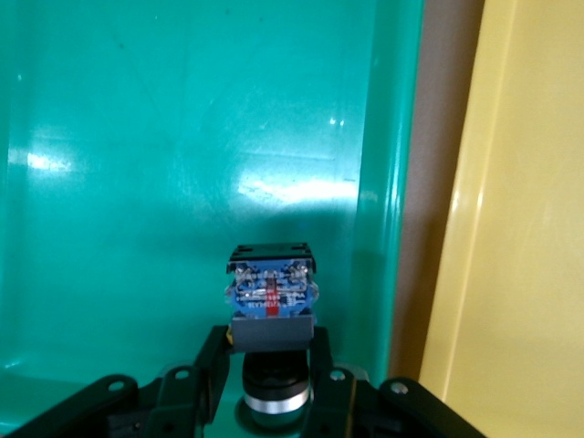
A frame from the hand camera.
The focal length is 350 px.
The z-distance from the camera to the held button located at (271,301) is 0.142 m.
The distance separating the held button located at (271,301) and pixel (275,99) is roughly 0.118 m.
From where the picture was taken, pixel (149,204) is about 0.208 m away.
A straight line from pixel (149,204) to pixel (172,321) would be 0.071 m long.
